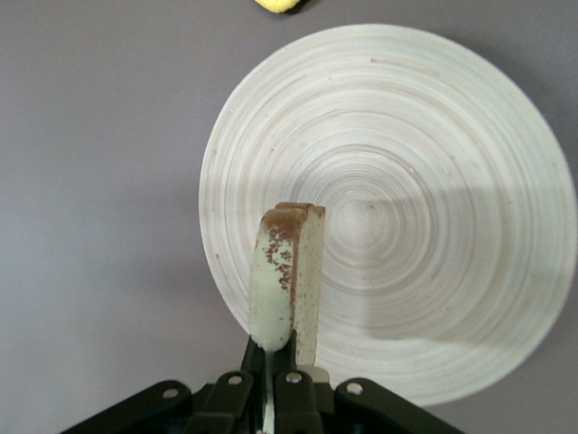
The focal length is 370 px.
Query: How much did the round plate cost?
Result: I can't tell the plate's price from the photo.
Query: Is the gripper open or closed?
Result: The gripper looks closed, or nearly so.
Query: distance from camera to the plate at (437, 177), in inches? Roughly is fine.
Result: The plate at (437, 177) sits about 10 in away.
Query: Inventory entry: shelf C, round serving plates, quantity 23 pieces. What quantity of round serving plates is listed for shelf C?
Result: The listed quantity is 23 pieces.
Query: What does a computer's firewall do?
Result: A firewall monitors network traffic and blocks connections that its rules don't allow.
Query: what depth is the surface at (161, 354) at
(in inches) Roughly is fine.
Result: Depth: 20 in.
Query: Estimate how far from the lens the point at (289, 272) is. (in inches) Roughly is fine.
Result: Estimated at 5 in.
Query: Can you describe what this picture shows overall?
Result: A black gripper reaches in from the bottom, with a pale, brown-topped piece between its jaws. Behind it, a round whitish plate with a swirling ring pattern rests on a plain grey surface. A bit of something yellow shows at the top edge.
